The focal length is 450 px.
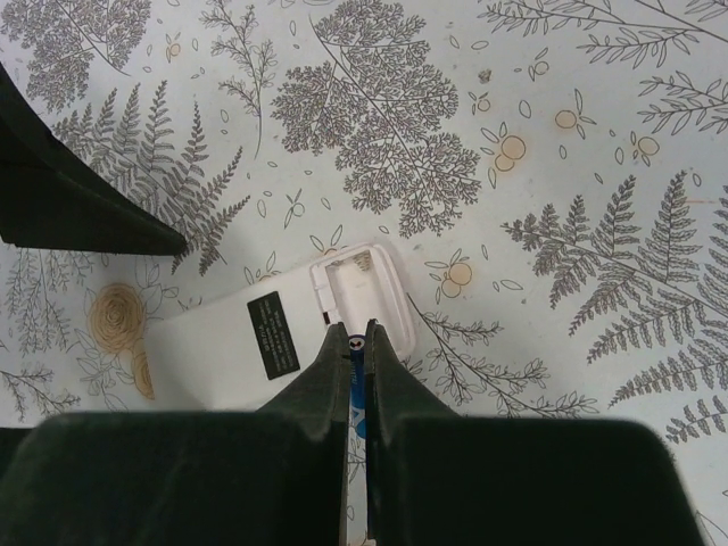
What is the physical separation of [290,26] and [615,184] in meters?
0.180

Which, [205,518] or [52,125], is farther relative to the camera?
[52,125]

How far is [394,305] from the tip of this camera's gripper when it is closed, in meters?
0.053

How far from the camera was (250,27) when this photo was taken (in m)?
0.245

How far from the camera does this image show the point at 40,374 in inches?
10.42

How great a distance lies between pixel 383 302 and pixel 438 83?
105 mm

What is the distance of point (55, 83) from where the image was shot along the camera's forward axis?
28.7 centimetres

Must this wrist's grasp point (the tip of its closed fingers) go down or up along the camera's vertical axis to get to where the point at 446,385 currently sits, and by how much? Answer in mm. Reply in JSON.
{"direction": "down", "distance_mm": 27}

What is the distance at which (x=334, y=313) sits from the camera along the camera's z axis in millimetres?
196

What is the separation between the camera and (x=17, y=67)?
11.82 inches

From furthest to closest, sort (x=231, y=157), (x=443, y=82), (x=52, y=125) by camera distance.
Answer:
(x=52, y=125), (x=231, y=157), (x=443, y=82)

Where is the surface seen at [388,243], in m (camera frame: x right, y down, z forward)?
(0.011, -0.016, 0.208)

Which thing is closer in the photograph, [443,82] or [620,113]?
[620,113]

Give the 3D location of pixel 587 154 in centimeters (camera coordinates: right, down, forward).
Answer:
(9.3, -5.2, 18.6)

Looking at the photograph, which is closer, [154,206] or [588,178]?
[588,178]

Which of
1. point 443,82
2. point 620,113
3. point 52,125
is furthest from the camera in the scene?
point 52,125

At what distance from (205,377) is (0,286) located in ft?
0.583

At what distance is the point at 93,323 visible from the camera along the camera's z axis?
25.6 cm

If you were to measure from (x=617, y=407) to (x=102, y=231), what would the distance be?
0.231m

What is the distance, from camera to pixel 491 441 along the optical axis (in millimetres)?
33

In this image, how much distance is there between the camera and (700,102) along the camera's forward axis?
175 millimetres

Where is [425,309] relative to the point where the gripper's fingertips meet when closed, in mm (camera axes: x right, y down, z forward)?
(29, -5, 50)

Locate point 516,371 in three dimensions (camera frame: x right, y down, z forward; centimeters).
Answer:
(6.3, 3.9, 18.5)

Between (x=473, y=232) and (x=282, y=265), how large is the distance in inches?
3.69

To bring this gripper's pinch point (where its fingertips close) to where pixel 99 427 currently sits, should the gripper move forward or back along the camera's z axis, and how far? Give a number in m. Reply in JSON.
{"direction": "back", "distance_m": 0.115}

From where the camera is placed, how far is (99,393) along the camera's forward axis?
25.0cm

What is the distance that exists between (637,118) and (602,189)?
32 mm
